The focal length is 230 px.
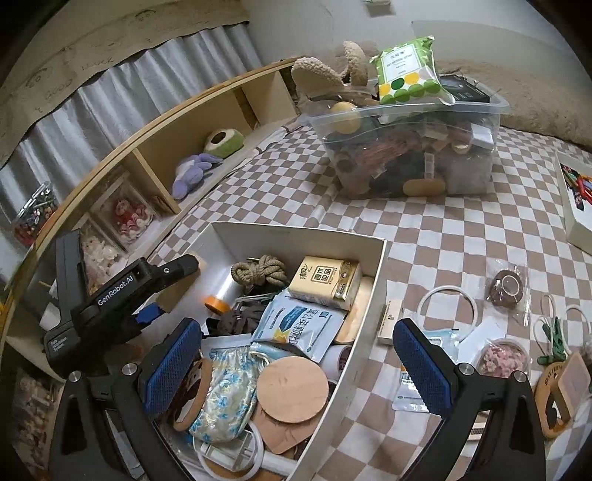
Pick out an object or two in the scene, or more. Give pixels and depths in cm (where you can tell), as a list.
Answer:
- white cardboard box [372, 296]: 17.6 cm
- green clip [557, 339]
- full clear plastic bin [407, 122]
- pink-filled cup [501, 361]
- green packet [407, 67]
- wooden shelf [207, 122]: 83.7 cm

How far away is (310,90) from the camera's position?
1.125 ft

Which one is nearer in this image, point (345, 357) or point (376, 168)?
point (345, 357)

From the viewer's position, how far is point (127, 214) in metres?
0.580

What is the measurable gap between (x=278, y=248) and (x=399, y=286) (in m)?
0.175

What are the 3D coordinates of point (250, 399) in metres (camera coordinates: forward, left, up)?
(0.175, 0.043, -0.132)

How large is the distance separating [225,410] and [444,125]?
1.556 ft

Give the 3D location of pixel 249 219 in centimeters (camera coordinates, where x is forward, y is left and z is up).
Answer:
(51.7, 11.2, 8.1)

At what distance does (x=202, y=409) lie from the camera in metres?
0.166

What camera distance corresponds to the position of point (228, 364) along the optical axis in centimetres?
21.2

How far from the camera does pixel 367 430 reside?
18.2 centimetres

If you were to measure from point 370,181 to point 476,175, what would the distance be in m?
0.220

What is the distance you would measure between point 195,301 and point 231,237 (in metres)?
0.116

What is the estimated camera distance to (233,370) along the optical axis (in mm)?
204

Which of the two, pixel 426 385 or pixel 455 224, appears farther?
pixel 455 224

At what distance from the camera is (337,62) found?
2.263 ft

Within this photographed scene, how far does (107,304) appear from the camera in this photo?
115 mm

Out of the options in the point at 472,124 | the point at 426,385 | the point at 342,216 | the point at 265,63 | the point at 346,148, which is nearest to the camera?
the point at 426,385
